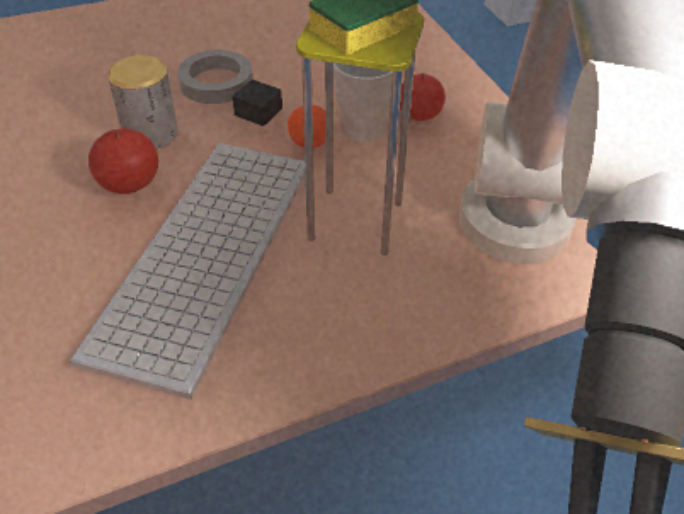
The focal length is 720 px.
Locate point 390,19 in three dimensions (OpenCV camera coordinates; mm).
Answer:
(46, -227, 669)

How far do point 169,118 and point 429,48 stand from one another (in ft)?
1.491

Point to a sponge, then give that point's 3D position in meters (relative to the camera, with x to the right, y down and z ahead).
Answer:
(363, 14), at (0.020, -0.226, 0.654)

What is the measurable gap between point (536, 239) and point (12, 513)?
0.585 metres

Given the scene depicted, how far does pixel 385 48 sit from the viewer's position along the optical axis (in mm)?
672

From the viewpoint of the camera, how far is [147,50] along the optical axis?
1.145 metres

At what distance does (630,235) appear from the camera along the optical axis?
428 millimetres

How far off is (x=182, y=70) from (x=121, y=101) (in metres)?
0.175

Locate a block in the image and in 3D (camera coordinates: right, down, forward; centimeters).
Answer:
(257,102), at (-11.8, -21.6, 99.8)

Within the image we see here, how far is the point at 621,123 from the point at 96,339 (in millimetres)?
562

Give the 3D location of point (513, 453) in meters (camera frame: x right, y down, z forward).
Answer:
(0.317, 0.358, 1.371)

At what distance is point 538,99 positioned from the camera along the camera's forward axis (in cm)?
65.3

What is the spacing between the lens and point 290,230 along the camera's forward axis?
2.898 ft

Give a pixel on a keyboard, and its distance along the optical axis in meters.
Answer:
[193, 273], 0.815 meters

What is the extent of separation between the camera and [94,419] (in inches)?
28.24

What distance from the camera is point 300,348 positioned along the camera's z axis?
77.1 centimetres

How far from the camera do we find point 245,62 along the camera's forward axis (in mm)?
1084

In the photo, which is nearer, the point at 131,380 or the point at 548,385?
the point at 131,380
